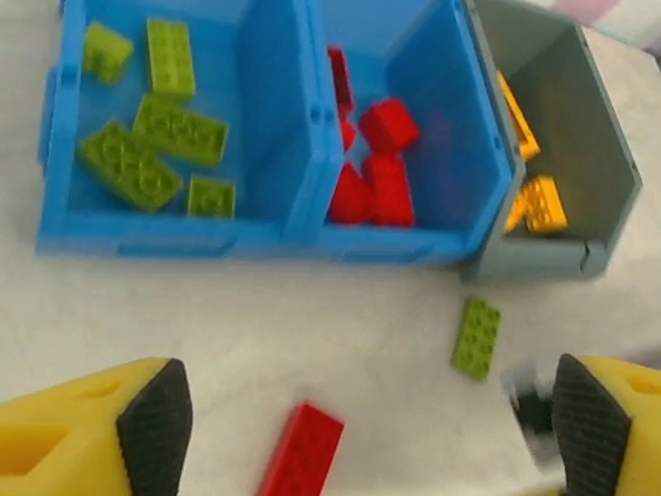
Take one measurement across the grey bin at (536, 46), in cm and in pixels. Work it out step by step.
True size ≈ 25.5 cm
Edge pixels: (550, 278), (551, 13)
Size in the image = √((551 − 550)² + (278 − 13)²) = 265 px
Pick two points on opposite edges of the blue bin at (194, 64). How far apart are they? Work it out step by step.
True size ≈ 15.2 cm
Edge pixels: (60, 56), (318, 73)
Size in the image = √((318 − 60)² + (73 − 56)²) = 259 px
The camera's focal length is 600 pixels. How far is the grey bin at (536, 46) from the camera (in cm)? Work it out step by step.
Depth = focal length × true size ÷ size in the image = 600 × 25.5 ÷ 265 = 57.7 cm
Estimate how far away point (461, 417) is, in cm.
45.9
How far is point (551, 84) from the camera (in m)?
0.61
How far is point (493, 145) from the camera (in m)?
0.45
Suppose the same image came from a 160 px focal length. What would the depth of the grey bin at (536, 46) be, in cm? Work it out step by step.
Depth = focal length × true size ÷ size in the image = 160 × 25.5 ÷ 265 = 15.4 cm
